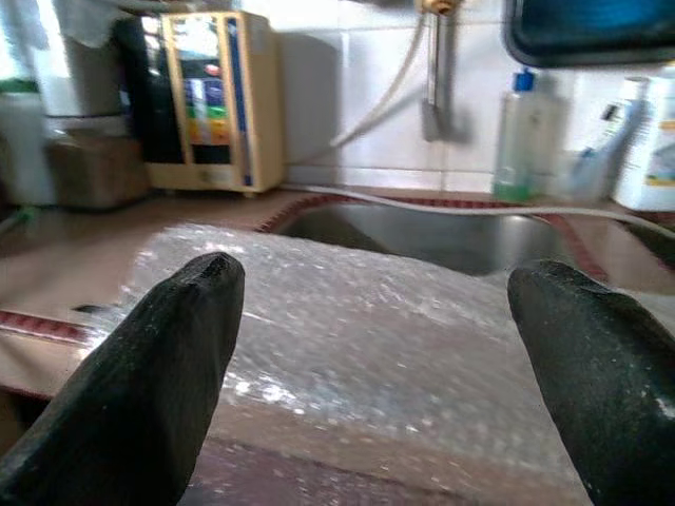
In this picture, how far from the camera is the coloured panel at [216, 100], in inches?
26.1 in
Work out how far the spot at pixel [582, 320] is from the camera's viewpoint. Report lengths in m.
0.074 m
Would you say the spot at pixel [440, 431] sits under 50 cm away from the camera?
yes
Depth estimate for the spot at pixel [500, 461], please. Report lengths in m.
0.237 m
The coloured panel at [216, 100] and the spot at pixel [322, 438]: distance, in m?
0.559 m
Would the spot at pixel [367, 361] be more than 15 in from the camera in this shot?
no
